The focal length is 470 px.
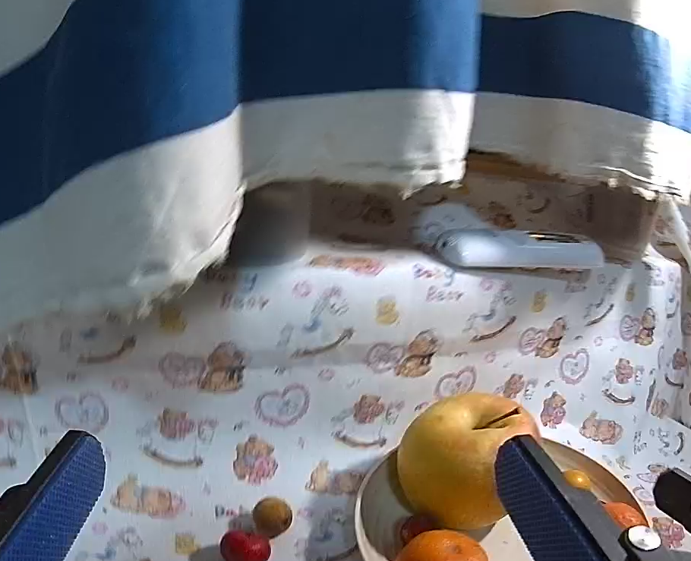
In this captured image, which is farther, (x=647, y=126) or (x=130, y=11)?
(x=647, y=126)

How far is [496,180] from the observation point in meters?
0.457

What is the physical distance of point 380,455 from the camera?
32.2 cm

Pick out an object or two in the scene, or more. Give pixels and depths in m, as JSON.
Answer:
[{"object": "striped cloth", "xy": [147, 59], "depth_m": 0.126}, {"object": "small red fruit", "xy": [244, 549], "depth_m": 0.213}, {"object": "big yellow-red apple", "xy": [459, 458], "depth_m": 0.231}, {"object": "small brown fruit", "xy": [272, 515], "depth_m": 0.244}]

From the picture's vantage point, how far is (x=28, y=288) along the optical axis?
0.162 metres

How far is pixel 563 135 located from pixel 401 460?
0.238 m

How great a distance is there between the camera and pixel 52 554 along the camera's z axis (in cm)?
6.7

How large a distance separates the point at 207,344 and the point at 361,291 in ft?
0.321

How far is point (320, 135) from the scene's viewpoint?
0.738 feet

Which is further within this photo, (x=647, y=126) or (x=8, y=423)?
(x=647, y=126)

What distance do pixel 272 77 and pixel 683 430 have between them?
0.521 m

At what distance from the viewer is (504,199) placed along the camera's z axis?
45.0 centimetres

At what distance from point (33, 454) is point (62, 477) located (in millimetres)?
230

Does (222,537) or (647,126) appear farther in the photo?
(647,126)

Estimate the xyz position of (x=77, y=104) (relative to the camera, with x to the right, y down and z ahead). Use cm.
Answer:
(-8.9, -6.1, 13.0)

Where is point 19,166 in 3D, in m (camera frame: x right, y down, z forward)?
(-0.129, -0.048, 0.150)

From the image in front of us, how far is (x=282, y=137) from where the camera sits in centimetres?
22.6

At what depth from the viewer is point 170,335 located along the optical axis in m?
0.252
